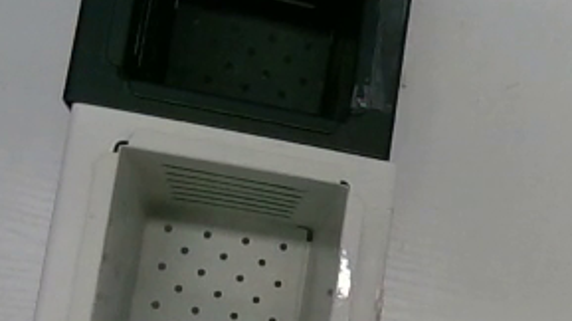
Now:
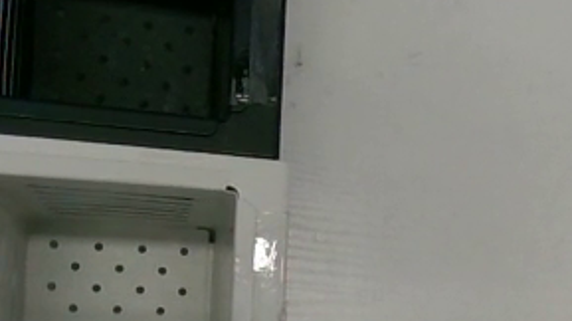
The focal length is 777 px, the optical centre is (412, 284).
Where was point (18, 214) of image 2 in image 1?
[144, 197]
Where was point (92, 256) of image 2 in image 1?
[200, 243]
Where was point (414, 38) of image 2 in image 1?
[513, 71]
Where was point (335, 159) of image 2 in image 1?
[428, 176]
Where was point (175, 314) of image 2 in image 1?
[268, 303]
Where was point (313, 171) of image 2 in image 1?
[409, 185]
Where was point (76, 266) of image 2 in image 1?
[185, 250]
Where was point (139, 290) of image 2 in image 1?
[239, 278]
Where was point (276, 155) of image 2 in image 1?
[386, 157]
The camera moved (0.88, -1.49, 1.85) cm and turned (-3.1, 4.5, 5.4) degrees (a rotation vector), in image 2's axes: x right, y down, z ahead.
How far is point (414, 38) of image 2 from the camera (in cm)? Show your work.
Same point in image 1: (513, 71)
Lens distortion: small
Without the rotation = (513, 71) rotated by (3.1, -4.5, -5.4) degrees = (430, 21)
Shift in y = 21 - 38 = -17 px
Pixels from centre = 21 - 284 = -263 px
Depth = (focal length * move down - pixels from centre * move ahead) / shift = (777 * (-1.49) - (-263) * 1.85) / (-17) = (-1157.73 - (-486.55)) / (-17) = -671.18 / (-17) = 39.5 cm
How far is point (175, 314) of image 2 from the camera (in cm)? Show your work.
Same point in image 1: (268, 303)
Lens distortion: small
Without the rotation = (268, 303) rotated by (3.1, -4.5, -5.4) degrees = (204, 278)
Shift in y = 278 - 314 = -36 px
Pixels from centre = 278 - 284 = -6 px
Depth = (focal length * move down - pixels from centre * move ahead) / shift = (777 * (-1.49) - (-6) * 1.85) / (-36) = (-1157.73 - (-11.1)) / (-36) = -1146.63 / (-36) = 31.9 cm
